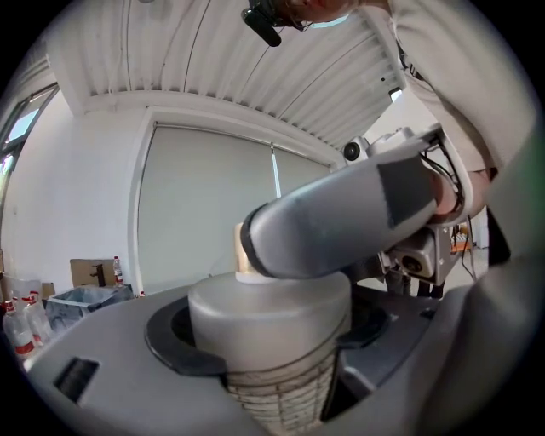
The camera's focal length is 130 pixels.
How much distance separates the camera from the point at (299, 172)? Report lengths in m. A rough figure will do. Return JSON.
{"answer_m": 2.3}
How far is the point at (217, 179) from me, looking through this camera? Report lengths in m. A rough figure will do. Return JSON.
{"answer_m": 1.5}
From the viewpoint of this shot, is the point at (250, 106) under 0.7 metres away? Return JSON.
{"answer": false}
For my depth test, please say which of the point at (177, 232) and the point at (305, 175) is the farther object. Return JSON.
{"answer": "point at (305, 175)"}
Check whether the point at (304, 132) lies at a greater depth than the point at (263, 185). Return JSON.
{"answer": true}
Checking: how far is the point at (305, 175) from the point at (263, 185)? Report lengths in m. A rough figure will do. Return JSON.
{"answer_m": 1.0}
